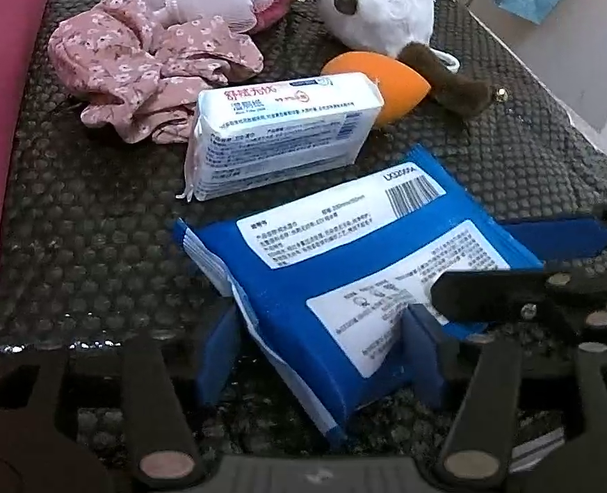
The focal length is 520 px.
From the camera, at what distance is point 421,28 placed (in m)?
0.287

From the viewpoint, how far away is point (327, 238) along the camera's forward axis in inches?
6.91

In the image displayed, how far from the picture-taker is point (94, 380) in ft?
0.293

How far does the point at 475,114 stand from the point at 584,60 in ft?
2.240

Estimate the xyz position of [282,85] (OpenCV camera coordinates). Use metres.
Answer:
(-0.008, -0.062, 0.192)

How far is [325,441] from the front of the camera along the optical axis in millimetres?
148

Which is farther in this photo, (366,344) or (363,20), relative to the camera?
(363,20)

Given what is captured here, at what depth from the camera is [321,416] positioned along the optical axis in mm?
140

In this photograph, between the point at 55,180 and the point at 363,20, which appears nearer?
the point at 55,180

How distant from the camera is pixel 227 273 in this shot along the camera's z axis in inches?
6.17

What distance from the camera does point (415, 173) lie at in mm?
210

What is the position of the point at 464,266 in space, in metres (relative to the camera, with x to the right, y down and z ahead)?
(0.060, 0.008, 0.188)

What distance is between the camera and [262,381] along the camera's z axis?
158 mm

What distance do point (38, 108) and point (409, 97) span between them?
0.179 m

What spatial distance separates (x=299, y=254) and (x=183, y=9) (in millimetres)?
156

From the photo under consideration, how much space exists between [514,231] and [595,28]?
760 millimetres

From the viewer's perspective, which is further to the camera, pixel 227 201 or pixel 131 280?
pixel 227 201
